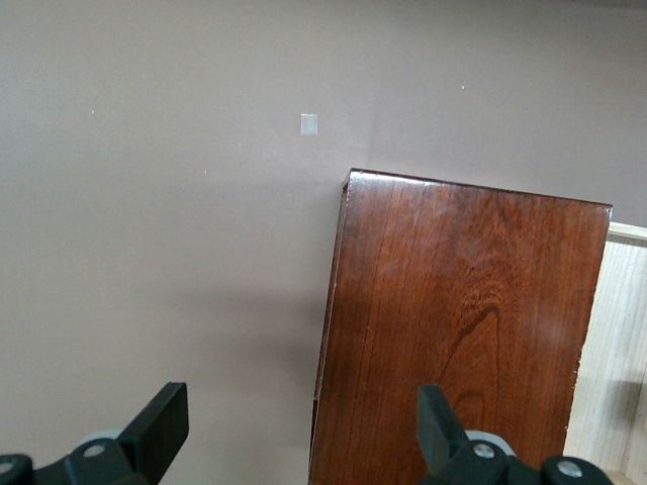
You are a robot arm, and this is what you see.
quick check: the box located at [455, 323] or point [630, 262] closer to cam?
The box located at [455, 323]
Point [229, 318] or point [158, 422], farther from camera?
Point [229, 318]
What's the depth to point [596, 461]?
50.3 cm
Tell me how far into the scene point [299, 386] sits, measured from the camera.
60.7 cm
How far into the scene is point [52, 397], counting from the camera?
60.6 cm
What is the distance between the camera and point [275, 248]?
58.7 cm
